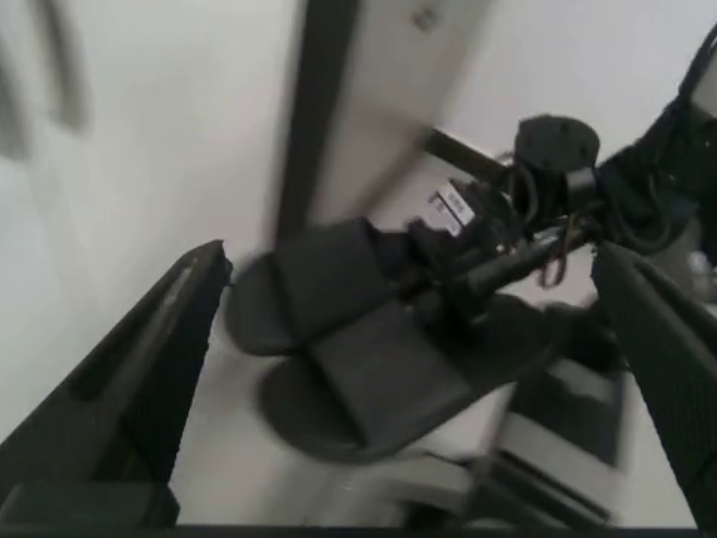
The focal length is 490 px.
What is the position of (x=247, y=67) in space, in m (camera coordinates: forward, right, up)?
(0.400, -0.092, 0.165)

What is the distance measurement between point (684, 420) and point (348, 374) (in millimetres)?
226

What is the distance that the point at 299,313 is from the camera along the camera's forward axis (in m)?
0.308

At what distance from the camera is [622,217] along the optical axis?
0.307 meters

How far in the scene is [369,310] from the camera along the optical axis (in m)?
0.316

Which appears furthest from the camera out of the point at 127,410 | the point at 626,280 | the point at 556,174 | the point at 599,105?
the point at 599,105

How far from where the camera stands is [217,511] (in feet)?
2.348

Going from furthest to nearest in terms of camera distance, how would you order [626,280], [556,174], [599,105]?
[599,105], [556,174], [626,280]

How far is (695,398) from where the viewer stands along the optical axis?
8.3 cm

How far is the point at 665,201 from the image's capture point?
305 mm

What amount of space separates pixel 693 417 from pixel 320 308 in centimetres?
24.1

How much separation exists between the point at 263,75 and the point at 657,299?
393 millimetres

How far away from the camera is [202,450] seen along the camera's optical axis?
2.461 feet

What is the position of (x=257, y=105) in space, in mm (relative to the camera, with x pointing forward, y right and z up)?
(436, -91, 146)

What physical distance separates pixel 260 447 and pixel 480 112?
2.777 ft

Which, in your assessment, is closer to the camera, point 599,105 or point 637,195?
point 637,195

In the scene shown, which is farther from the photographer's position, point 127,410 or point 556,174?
point 556,174

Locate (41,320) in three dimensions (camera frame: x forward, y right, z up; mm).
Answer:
(320, -209, -34)

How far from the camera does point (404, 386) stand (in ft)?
0.980

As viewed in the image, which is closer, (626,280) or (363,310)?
(626,280)

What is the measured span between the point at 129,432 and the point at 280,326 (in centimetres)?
23.3

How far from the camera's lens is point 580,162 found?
281 millimetres

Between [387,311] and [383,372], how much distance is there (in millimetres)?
40
